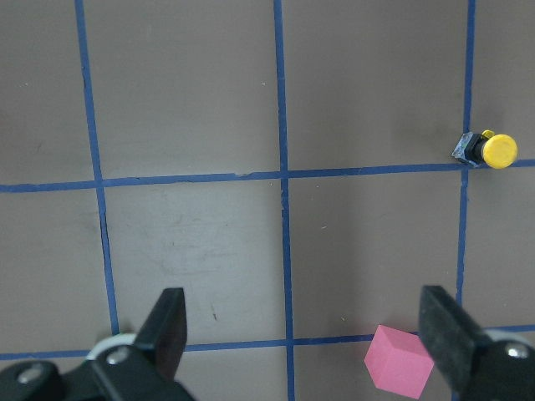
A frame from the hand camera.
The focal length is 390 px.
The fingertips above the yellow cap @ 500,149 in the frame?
no
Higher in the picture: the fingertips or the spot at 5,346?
the fingertips
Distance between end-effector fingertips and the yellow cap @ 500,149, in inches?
14.8
